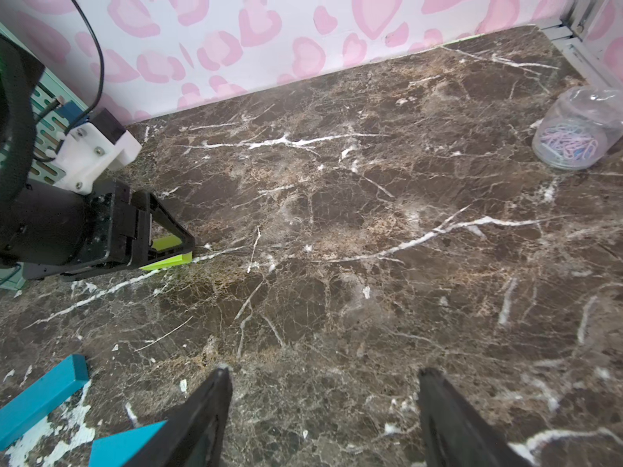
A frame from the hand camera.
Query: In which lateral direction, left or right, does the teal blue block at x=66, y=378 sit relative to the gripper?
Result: left
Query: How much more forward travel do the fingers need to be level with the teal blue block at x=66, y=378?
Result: ~10.6 centimeters
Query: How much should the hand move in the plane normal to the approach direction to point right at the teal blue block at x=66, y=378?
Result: 25.2 centimeters to the left and 14.5 centimeters down
